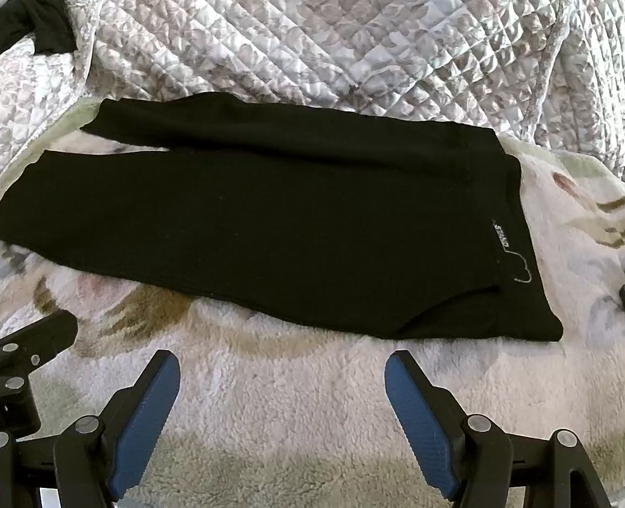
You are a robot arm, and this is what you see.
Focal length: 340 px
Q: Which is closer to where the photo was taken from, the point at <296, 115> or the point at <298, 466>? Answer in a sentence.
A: Depth-wise, of the point at <296, 115> and the point at <298, 466>, the nearer is the point at <298, 466>.
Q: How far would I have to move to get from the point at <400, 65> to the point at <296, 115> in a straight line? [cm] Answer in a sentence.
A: The distance of the point at <400, 65> from the point at <296, 115> is about 17.3 cm.
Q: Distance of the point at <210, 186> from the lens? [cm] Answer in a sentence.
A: The camera sees the point at <210, 186> at a depth of 30.9 cm.
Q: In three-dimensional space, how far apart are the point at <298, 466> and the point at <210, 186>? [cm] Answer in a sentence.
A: The distance separating the point at <298, 466> and the point at <210, 186> is roughly 25.5 cm.
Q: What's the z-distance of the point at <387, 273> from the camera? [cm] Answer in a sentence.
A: In this image, the depth of the point at <387, 273> is roughly 24.7 cm.
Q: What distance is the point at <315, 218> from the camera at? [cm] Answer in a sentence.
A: The z-distance from the camera to the point at <315, 218> is 28.3 cm.
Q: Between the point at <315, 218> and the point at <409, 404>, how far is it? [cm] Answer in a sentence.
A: A string stretched from the point at <409, 404> to the point at <315, 218> would measure 20.7 cm.
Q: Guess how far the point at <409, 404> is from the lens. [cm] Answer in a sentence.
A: From where the picture was taken, the point at <409, 404> is about 9.2 cm away.
